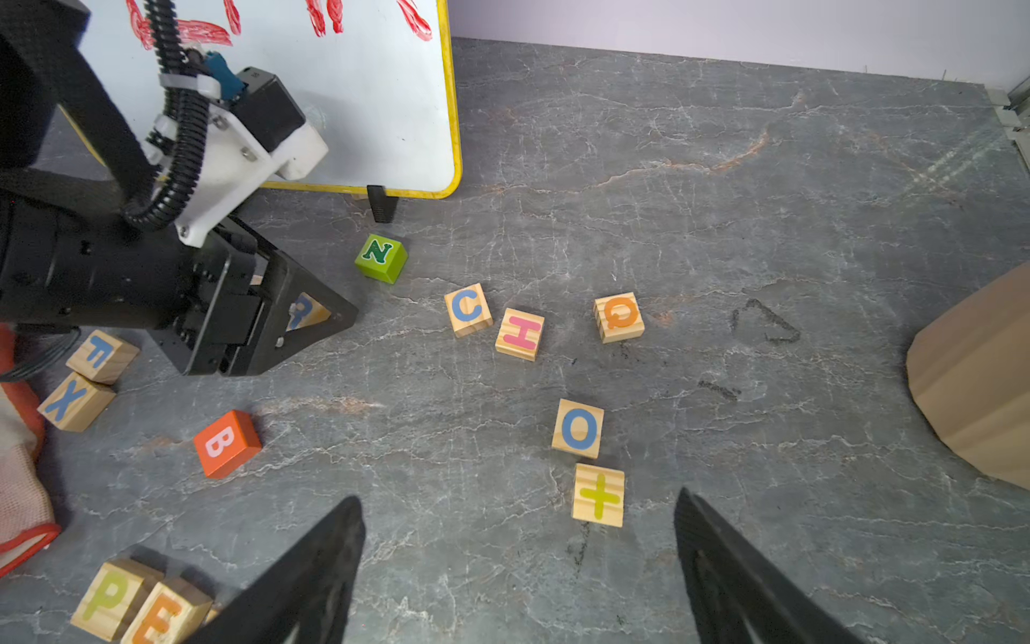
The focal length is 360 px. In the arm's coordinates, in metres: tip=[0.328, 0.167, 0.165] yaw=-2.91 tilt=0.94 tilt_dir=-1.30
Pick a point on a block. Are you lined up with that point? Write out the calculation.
Block: at (598, 492)
Spot straight below the gripper: (531, 515)
Offset right in the image ~ 0.042 m
Offset up in the image ~ 0.012 m
Image right, in the arm's axes = (cos(yaw), sin(yaw)) = (cos(-2.91), sin(-2.91)) = (-0.973, -0.230)
Image up, in the arm's axes = (-sin(yaw), cos(yaw)) = (0.230, -0.973)
Move = offset right * image right + offset up * image up = 0.042 * (-0.973, -0.230) + 0.012 * (0.230, -0.973) = (-0.038, -0.021) m
Goal = tip + move = (0.328, 0.167) + (-0.038, -0.021) = (0.290, 0.146) m
Length of the move = sqrt((-0.038)**2 + (-0.021)**2) = 0.043 m
Lined up (within 0.02 m)? 0.043 >= 0.02, so no
